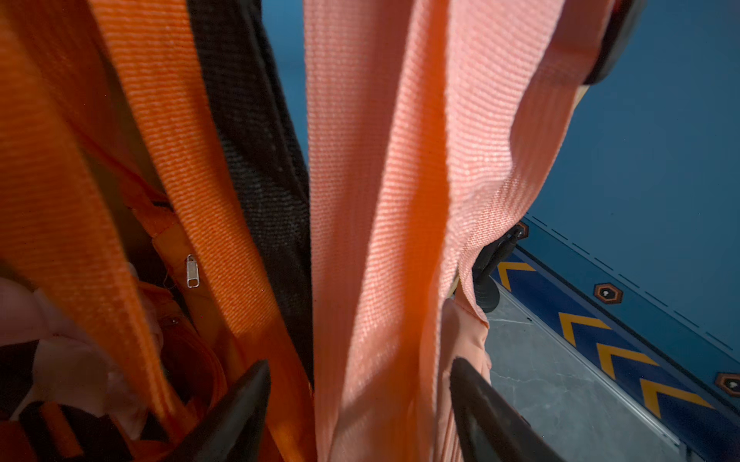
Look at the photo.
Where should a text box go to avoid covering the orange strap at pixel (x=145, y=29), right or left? right
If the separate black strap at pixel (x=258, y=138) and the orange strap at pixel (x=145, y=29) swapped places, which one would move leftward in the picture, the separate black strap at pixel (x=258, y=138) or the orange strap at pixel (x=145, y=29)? the separate black strap
